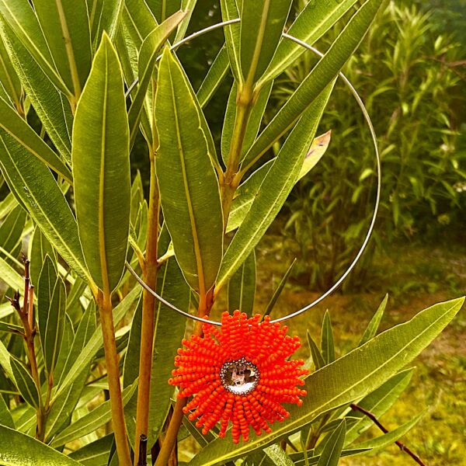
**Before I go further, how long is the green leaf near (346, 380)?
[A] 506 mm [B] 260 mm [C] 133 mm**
C

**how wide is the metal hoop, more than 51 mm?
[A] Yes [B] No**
A

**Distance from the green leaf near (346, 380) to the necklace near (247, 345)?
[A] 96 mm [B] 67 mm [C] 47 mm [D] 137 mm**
C

